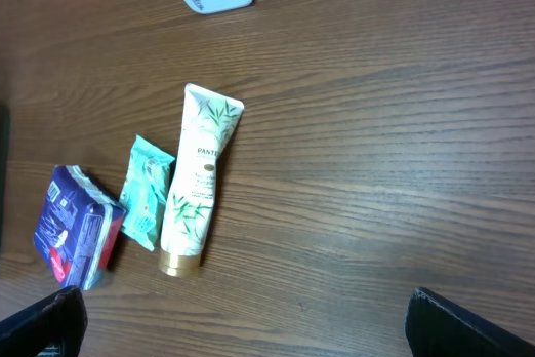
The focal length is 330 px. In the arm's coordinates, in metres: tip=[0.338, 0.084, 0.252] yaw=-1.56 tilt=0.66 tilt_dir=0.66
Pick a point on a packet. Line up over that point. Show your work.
Packet: pixel (142, 198)
Spot straight below the gripper: (355, 239)
Error right in the picture ≈ -0.257 m
Error up in the picture ≈ 0.041 m
Picture right, in the arm's axes = (cos(yaw), sin(yaw)) = (cos(-1.56), sin(-1.56)) = (0.011, -1.000)
Picture up, in the arm's axes = (-sin(yaw), cos(yaw)) = (1.000, 0.011)
Move = error right × picture right + error up × picture up = -0.257 × (0.011, -1.000) + 0.041 × (1.000, 0.011) = (0.038, 0.257) m
Target = tip + move = (0.338, 0.084) + (0.038, 0.257) = (0.376, 0.341) m
Distance to move = √(0.038² + 0.257²) = 0.260 m
Lined up before moving (within 0.02 m)? 0.260 ≥ 0.02, so no
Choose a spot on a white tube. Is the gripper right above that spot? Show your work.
White tube: pixel (211, 111)
Spot straight below the gripper: (355, 239)
Error right in the picture ≈ -0.145 m
Error up in the picture ≈ 0.136 m
Picture right, in the arm's axes = (cos(yaw), sin(yaw)) = (cos(-1.56), sin(-1.56)) = (0.011, -1.000)
Picture up, in the arm's axes = (-sin(yaw), cos(yaw)) = (1.000, 0.011)
Move = error right × picture right + error up × picture up = -0.145 × (0.011, -1.000) + 0.136 × (1.000, 0.011) = (0.134, 0.146) m
Target = tip + move = (0.338, 0.084) + (0.134, 0.146) = (0.472, 0.230) m
Distance to move = √(0.134² + 0.146²) = 0.198 m
Lined up (within 0.02 m)? 0.198 ≥ 0.02, so no
